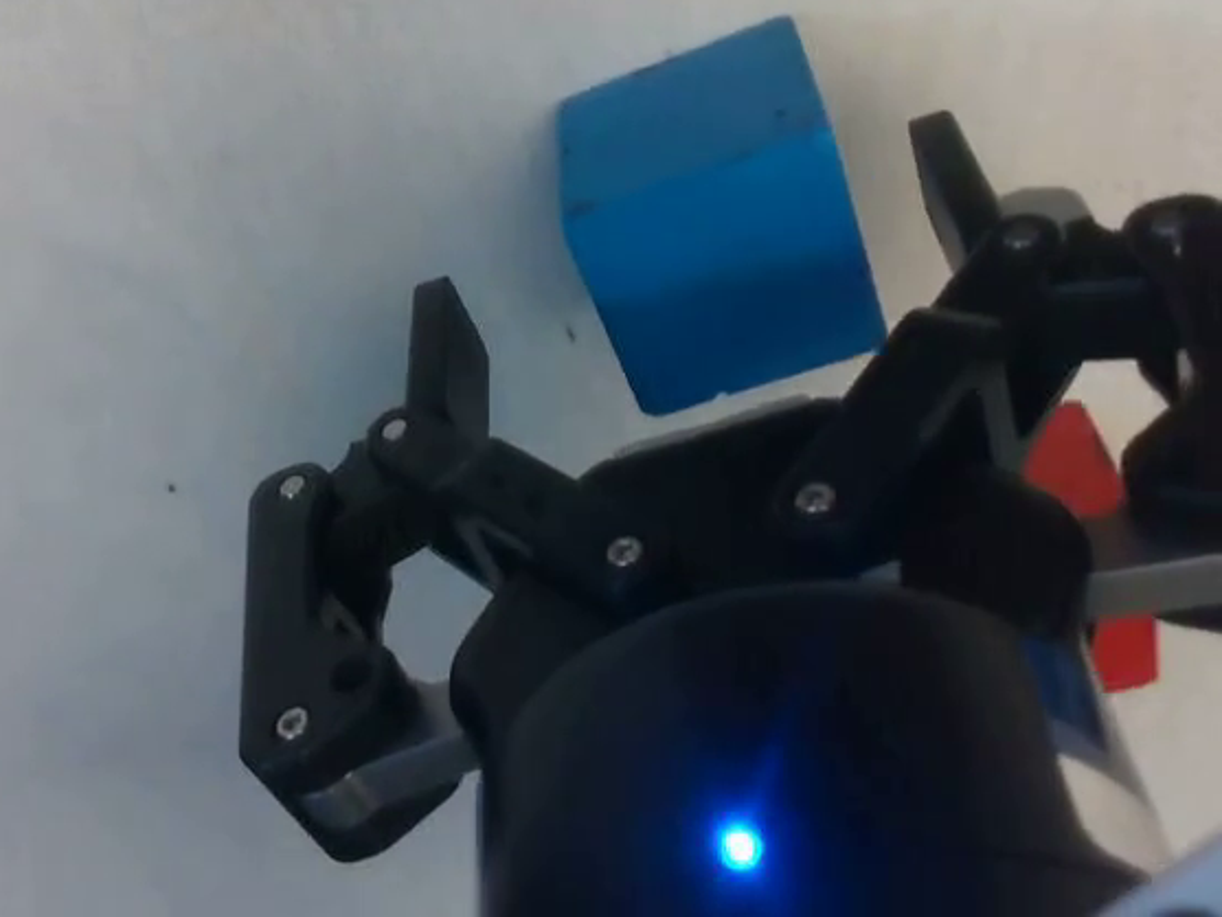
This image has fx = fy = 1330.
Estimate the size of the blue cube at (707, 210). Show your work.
Physical span ≈ 6.7 cm
Edges: (659, 65), (765, 381)
Apparent span = √((765 - 659)² + (381 - 65)²) = 333 px
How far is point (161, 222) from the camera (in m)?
0.30
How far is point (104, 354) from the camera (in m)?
0.32
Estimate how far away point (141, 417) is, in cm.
33.0
